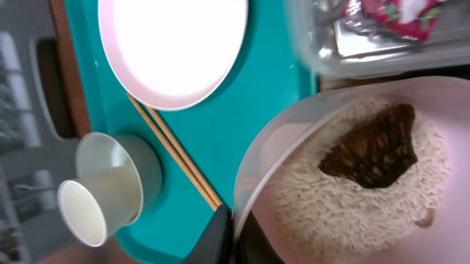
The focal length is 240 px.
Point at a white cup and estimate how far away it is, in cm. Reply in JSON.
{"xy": [100, 201], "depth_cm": 23.6}
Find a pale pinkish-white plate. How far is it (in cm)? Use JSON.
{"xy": [172, 40], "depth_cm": 25.7}
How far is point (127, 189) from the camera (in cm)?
26.4
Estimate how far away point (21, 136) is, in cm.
32.2
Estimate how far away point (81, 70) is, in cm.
32.1
